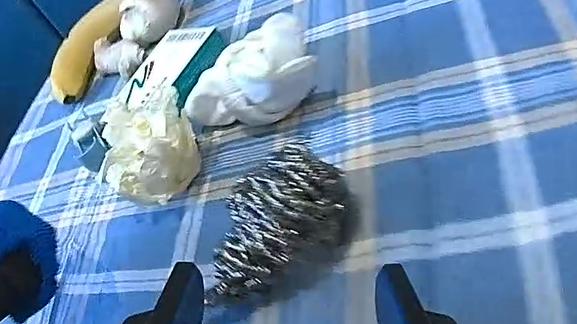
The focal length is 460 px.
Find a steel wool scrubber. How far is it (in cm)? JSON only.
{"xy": [288, 215], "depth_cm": 16.9}
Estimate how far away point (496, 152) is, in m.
0.179
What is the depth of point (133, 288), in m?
0.216
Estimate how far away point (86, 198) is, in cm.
27.9
